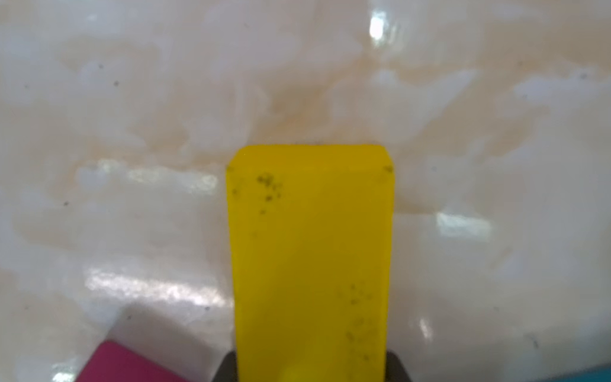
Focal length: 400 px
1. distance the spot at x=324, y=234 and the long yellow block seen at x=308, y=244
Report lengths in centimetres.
Roughly 0.3 centimetres.
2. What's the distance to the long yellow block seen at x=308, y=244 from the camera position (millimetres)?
Roughly 69 millimetres.
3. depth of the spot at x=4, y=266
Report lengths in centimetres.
Maybe 9.5 centimetres.
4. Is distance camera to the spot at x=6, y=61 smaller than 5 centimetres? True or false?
False.
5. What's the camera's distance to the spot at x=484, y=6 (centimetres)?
Looks like 7.2 centimetres.
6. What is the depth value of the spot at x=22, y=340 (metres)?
The spot at x=22, y=340 sits about 0.102 metres away.
